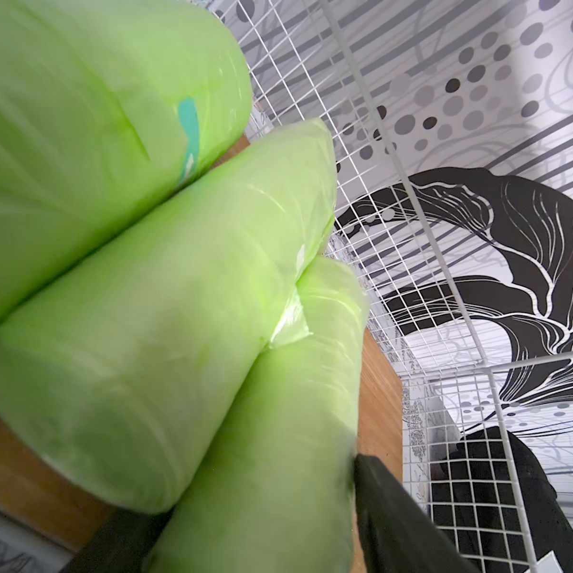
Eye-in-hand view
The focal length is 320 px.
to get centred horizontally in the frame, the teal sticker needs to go right.
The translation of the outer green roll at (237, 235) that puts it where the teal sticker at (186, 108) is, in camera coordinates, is 0.014 m to the left, 0.032 m up and 0.002 m back.
